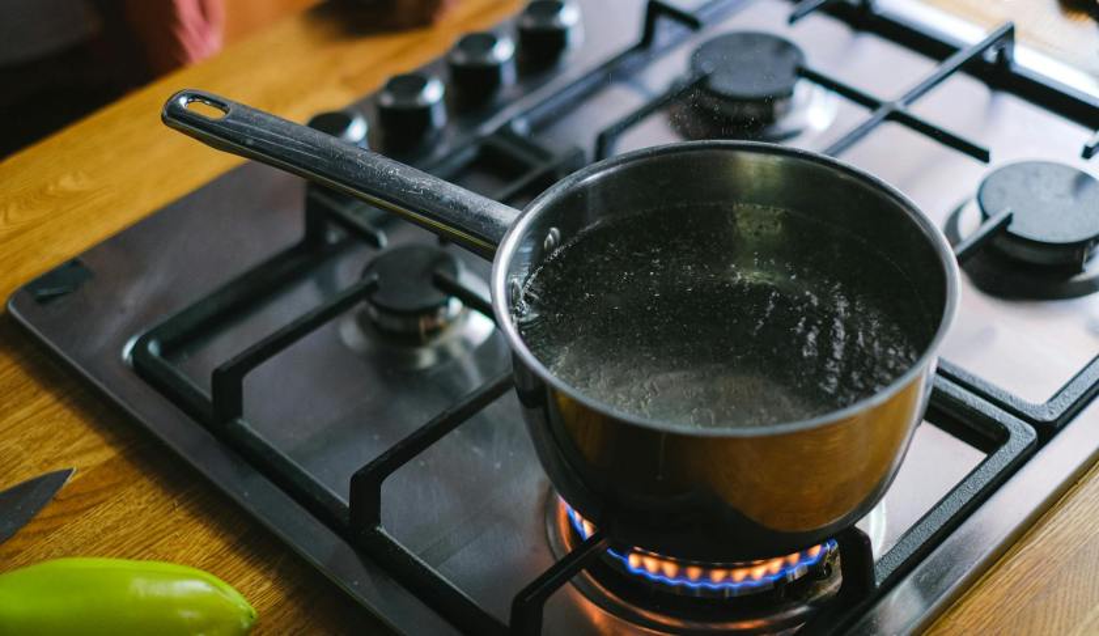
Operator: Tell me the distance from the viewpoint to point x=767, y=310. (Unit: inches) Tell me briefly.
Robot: Roughly 31.7 inches.
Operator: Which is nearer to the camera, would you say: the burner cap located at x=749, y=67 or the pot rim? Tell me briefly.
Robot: The pot rim is nearer the lens.
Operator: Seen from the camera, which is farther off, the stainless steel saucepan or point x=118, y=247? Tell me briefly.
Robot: It's point x=118, y=247.
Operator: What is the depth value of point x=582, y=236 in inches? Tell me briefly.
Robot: 31.7 inches or so.
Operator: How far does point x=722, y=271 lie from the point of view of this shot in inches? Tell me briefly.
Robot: It's about 32.3 inches away.
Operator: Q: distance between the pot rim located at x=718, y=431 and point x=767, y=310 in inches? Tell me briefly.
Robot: roughly 5.3 inches
